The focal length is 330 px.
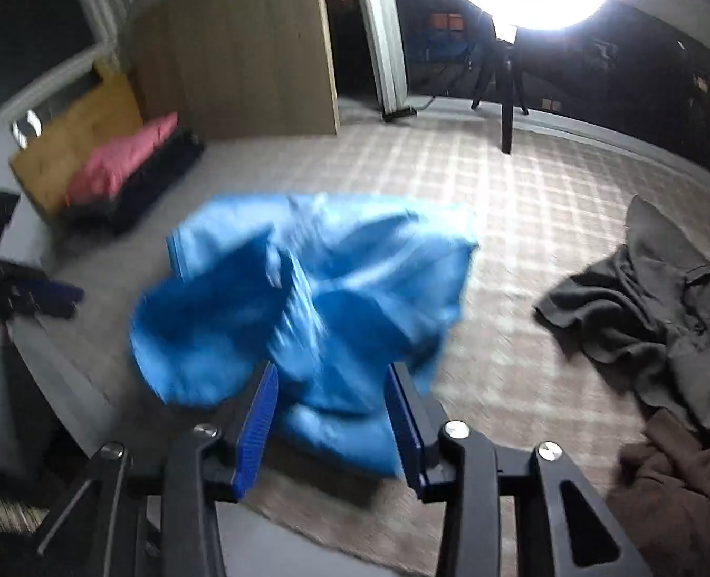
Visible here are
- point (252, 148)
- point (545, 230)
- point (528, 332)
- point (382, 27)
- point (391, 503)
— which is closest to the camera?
point (391, 503)

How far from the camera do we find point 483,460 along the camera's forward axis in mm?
63

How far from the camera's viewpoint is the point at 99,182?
41.1 centimetres

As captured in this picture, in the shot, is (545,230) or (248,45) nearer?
(545,230)

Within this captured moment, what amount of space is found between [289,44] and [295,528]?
63.1 cm

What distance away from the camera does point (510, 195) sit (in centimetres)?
37.4

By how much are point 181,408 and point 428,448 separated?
0.266m

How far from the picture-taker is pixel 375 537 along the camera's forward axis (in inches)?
6.99

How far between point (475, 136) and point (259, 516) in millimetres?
579

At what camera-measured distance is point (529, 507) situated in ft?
0.181

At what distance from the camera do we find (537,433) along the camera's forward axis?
0.200 metres

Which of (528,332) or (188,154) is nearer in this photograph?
(528,332)

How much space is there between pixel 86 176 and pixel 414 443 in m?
0.658

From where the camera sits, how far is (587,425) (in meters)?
0.197

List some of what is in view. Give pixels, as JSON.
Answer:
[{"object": "stand", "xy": [507, 91]}]

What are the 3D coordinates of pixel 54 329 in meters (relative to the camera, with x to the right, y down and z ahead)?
(-0.479, 0.068, 0.351)

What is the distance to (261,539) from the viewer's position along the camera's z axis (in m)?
0.182

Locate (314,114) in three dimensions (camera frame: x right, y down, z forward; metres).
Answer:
(-0.067, -0.304, 0.509)
